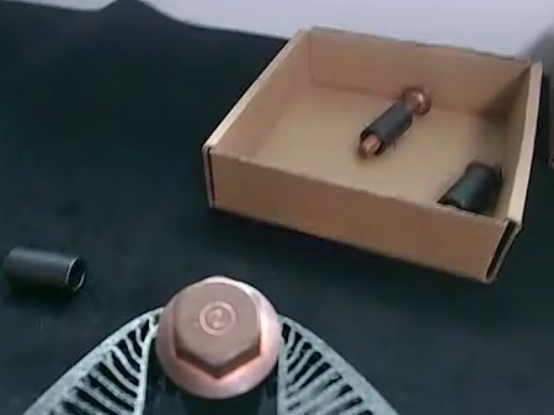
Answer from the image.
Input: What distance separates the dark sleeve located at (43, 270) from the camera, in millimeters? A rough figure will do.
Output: 255
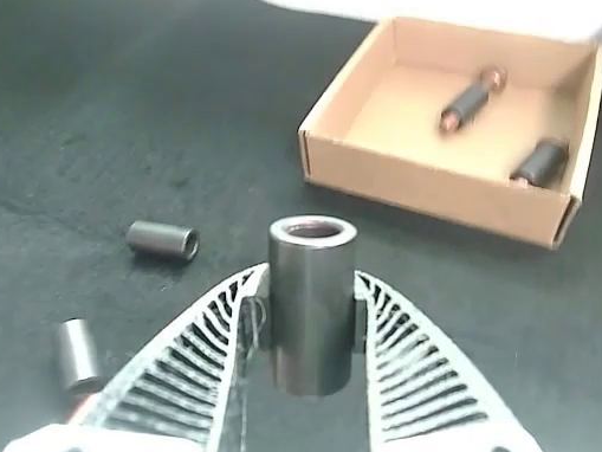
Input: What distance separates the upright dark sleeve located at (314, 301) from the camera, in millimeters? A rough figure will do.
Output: 120
